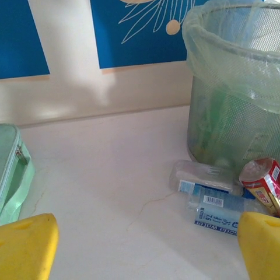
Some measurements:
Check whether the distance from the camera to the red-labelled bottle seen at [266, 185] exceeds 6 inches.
Yes
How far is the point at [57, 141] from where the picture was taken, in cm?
About 58.0 centimetres
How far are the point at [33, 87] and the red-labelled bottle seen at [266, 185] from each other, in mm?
About 567 millimetres
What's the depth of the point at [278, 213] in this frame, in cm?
About 37.9 centimetres
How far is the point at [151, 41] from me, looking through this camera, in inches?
About 22.4 inches
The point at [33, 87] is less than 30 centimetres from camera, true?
No
